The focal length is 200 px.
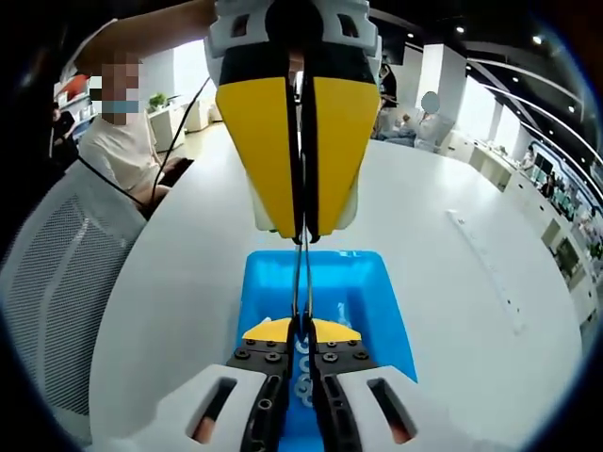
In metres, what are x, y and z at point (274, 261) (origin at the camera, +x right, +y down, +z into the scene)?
(-0.026, 0.027, 0.170)

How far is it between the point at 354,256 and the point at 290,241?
0.101m

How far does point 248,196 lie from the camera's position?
1.069 ft

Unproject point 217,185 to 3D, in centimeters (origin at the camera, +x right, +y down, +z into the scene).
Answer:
(-16.5, -8.4, 34.7)

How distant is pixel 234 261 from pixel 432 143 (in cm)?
215.8

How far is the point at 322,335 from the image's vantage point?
0.087 metres

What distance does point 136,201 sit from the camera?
51.8 centimetres

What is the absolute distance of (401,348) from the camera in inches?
4.58

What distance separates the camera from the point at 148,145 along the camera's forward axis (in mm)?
605

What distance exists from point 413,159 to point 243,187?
547 mm

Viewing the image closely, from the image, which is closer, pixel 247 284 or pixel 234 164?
pixel 247 284

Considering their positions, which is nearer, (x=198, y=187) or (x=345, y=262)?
(x=345, y=262)

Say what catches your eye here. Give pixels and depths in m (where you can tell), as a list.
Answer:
- tweezers (300, 273)
- washers (341, 312): 0.183 m

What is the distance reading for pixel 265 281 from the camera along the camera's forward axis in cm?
18.3

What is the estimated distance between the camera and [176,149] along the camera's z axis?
8.169 ft

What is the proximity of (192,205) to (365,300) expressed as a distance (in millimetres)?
297

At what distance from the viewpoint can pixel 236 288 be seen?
19.7 cm

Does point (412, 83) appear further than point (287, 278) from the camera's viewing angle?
Yes
